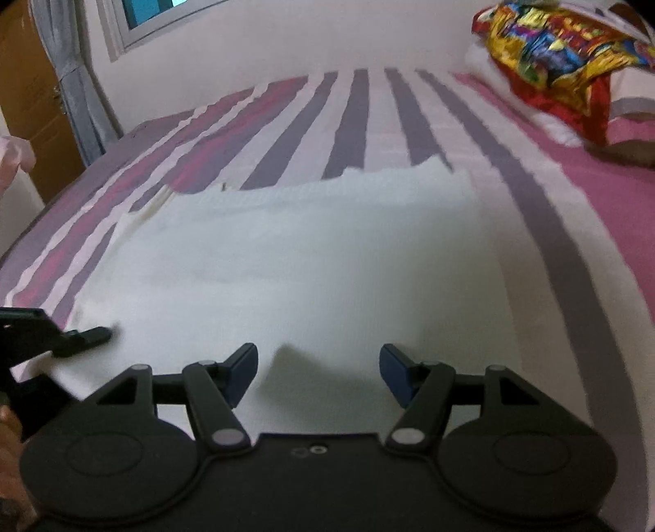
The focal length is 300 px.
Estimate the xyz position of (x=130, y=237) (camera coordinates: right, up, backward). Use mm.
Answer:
(-229, 49, -311)

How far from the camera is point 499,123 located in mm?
409

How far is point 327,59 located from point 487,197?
0.91m

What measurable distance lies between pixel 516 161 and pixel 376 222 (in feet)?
0.77

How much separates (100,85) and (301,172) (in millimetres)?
1331

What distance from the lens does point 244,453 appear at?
5.2cm

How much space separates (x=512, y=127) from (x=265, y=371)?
526 mm

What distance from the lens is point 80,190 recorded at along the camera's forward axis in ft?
1.94

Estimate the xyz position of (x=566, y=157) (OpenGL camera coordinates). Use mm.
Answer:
(360, 178, -313)

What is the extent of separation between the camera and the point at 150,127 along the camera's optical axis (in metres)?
0.89

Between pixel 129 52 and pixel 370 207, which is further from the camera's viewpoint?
pixel 129 52

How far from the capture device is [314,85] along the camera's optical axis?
2.489ft

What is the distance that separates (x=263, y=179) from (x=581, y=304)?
0.36 meters

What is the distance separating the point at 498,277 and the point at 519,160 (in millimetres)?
229

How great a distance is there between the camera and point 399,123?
43.9cm

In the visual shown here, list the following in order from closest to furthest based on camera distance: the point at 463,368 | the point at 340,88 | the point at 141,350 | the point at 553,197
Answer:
the point at 463,368
the point at 141,350
the point at 553,197
the point at 340,88

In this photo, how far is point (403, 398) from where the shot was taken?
100 mm

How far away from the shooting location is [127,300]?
240 mm

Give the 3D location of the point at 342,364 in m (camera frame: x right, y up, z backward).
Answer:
(0.012, -0.050, -0.172)

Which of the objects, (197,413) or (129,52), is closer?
(197,413)

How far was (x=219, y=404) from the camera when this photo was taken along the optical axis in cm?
6.9

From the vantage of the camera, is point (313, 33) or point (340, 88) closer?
point (340, 88)

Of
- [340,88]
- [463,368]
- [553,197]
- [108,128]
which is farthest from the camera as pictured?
[108,128]
